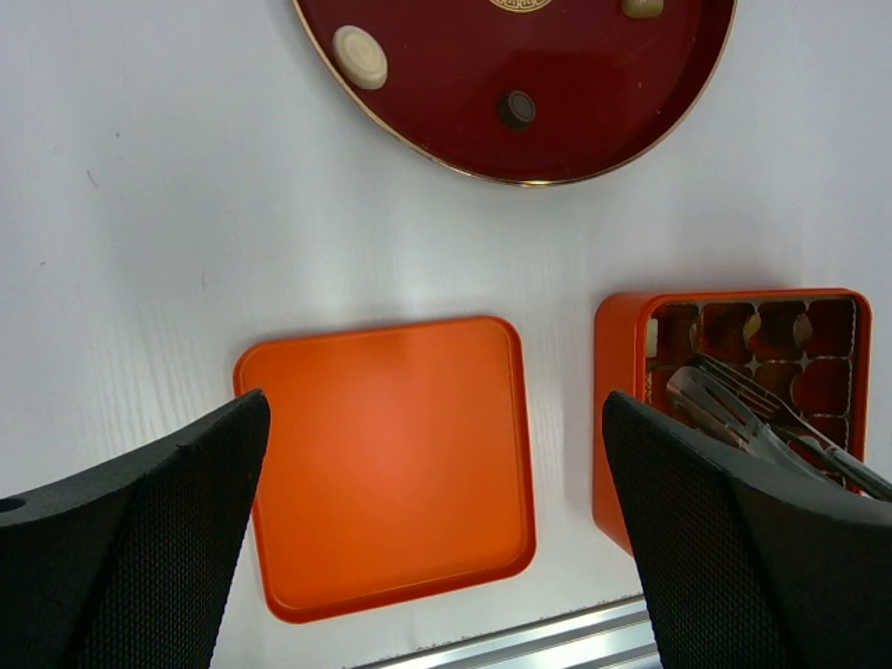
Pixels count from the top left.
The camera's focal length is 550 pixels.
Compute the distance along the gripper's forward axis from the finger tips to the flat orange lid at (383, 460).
Around 9 cm

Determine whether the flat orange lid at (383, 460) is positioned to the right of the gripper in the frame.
No

